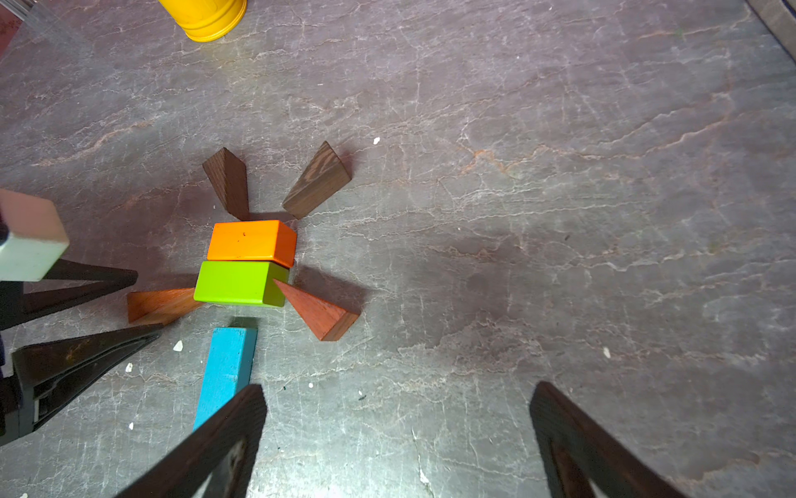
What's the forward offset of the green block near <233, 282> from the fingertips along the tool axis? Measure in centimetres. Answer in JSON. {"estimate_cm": 11.5}
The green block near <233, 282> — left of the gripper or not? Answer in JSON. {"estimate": true}
